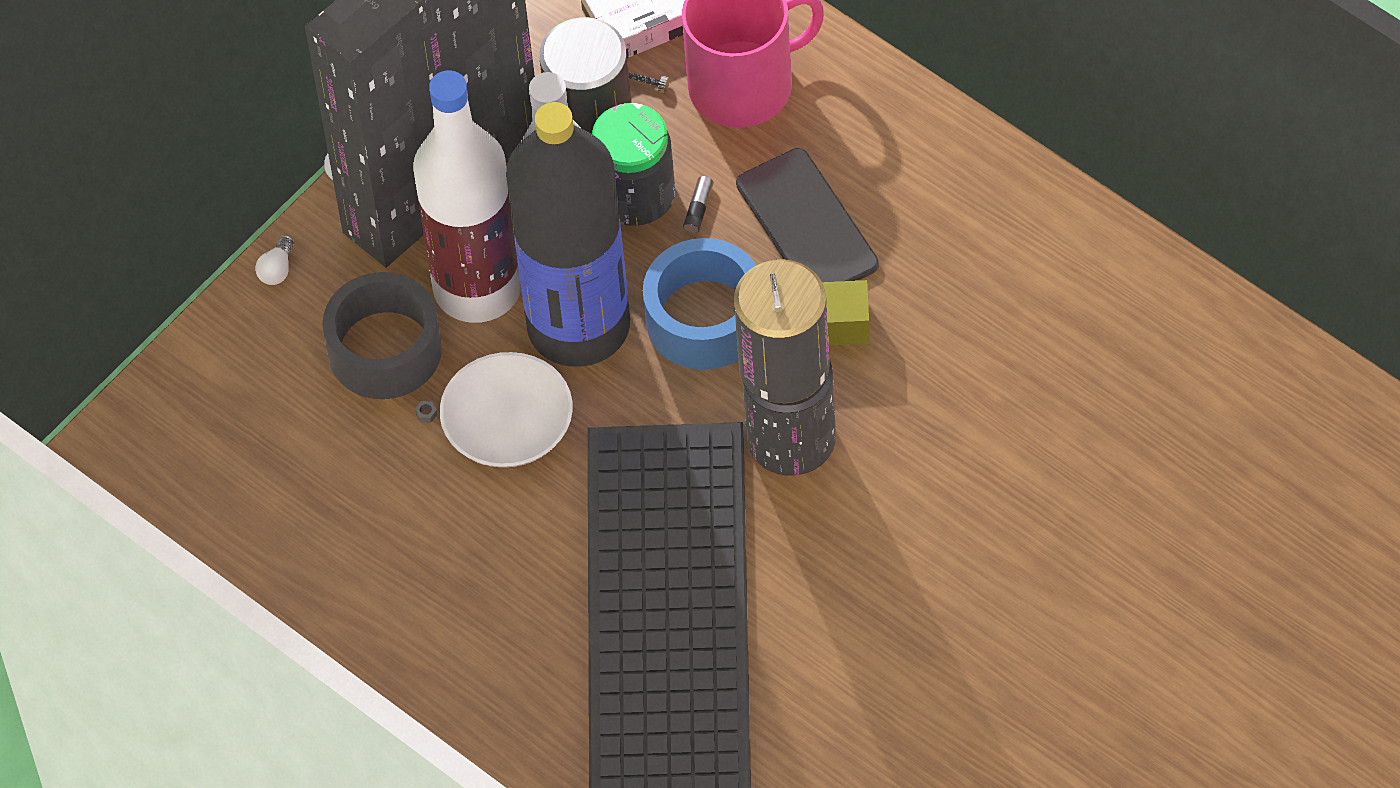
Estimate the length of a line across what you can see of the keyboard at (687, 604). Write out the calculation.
True size ≈ 12.9 cm
Opposite edges: (588, 606), (746, 604)
Size in the image = sqrt((746 - 588)^2 + (606 - 604)^2) = 158 px
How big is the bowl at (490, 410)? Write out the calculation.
True size ≈ 10.9 cm
Opposite edges: (440, 410), (571, 410)
Size in the image = 571 - 440 = 131 px
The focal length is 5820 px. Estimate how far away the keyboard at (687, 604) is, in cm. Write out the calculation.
Distance from the camera = focal length * true size / size in the image = 5820 * 12.9 / 158 = 475.2 cm
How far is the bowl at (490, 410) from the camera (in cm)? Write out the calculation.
Distance from the camera = focal length * true size / size in the image = 5820 * 10.9 / 131 = 484.3 cm
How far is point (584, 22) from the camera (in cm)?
494.8
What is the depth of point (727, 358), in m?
4.884
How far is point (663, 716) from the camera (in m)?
4.705
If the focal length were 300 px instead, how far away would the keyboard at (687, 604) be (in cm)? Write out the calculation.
Distance from the camera = focal length * true size / size in the image = 300 * 12.9 / 158 = 24.5 cm
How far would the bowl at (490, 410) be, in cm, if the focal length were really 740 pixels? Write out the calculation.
Distance from the camera = focal length * true size / size in the image = 740 * 10.9 / 131 = 61.6 cm
